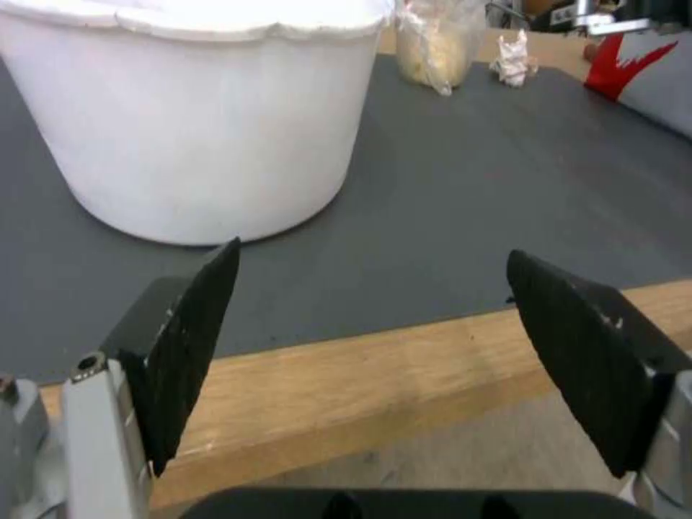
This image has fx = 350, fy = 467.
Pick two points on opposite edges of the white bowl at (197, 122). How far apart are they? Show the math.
Real span ≈ 16.1 cm
Edge pixels: (37, 122), (358, 122)
Span in pixels = 358 − 37 = 321 px
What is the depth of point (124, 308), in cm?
16.5
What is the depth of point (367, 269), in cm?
20.5
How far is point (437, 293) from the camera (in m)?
0.20
